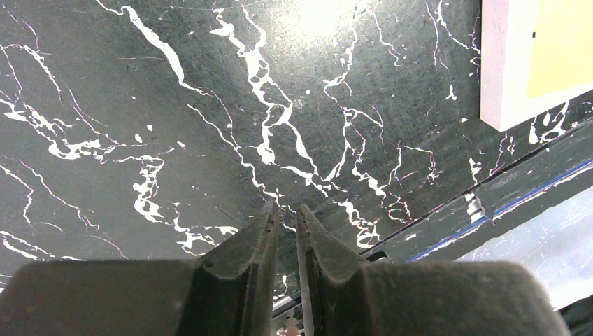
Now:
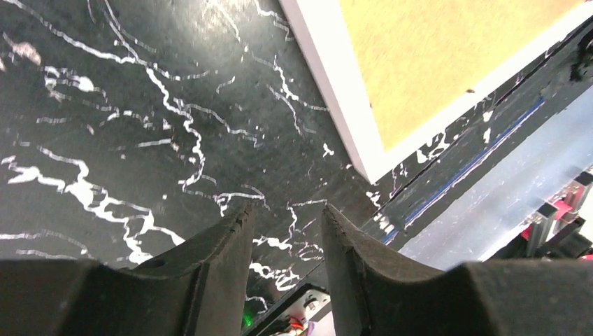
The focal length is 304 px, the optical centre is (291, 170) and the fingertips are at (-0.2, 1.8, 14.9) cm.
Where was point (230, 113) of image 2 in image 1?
[387, 22]
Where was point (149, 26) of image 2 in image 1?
out of view
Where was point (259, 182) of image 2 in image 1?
[384, 107]
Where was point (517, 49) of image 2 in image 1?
out of view
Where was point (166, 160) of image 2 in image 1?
[323, 54]
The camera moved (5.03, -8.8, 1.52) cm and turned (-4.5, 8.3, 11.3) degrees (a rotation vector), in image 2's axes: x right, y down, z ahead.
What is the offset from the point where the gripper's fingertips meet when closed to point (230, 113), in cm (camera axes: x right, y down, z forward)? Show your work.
Match in image 1: (387, 22)
Lens distortion: small
With the camera's turn undone = (387, 22) rotated by (4.5, -8.3, -11.3) degrees = (311, -16)
Parallax in y = -16 − 113 = -129 px
Pixels from centre = -16 − 170 = -186 px
Depth = (focal length × move down − pixels from centre × move ahead) / parallax = (304 × (-8.8) − (-186) × 1.52) / (-129) = (-2675.2 − (-282.72)) / (-129) = -2392.48 / (-129) = 18.5 cm
Right of the camera = (x − centre x) × depth / focal length = (230 − 291) × 18.5 / 304 = -3.7 cm
Down from the camera = (y − centre y) × depth / focal length = (113 − 170) × 18.5 / 304 = -3.5 cm
From the fingertips = (right, down, depth) − fingertips = (-3.7, -3.5, 18.5) − (-0.2, 1.8, 14.9) = (-3.5, -5.3, 3.6) cm
Between the fingers? no
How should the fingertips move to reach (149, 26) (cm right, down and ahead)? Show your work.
Match in image 1: out of view, so can't triangulate
Estimated depth ≈ 13.7 cm
Right of the camera = (x − centre x) × depth / focal length = (149 − 291) × 13.7 / 304 = -6.4 cm
Down from the camera = (y − centre y) × depth / focal length = (26 − 170) × 13.7 / 304 = -6.5 cm
From the fingertips = (right, down, depth) − fingertips = (-6.4, -6.5, 13.7) − (-0.2, 1.8, 14.9) = (-6.2, -8.3, -1.2) cm
Between the fingers? no
